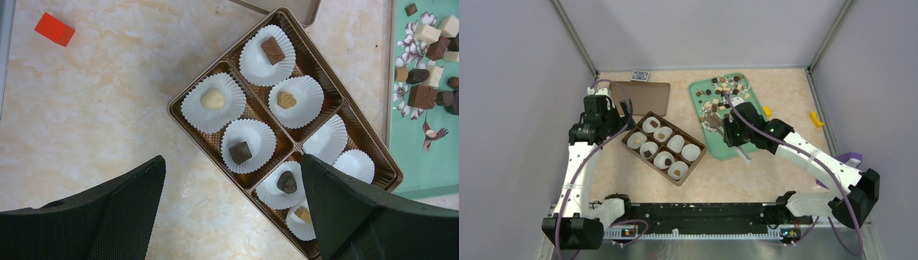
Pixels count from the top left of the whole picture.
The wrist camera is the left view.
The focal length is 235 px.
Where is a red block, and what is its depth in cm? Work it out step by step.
Location: (54, 29)
Opposite edges: (49, 39), (60, 21)
Size in pixels = √((60 - 49)² + (39 - 21)²) = 21 px
Real size ≈ 2.5 cm
Distance = focal length · real size / size in pixels = 235 · 2.5 / 21 = 28.0 cm
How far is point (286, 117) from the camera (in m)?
0.355
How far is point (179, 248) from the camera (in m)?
0.362
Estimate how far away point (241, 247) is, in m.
0.383
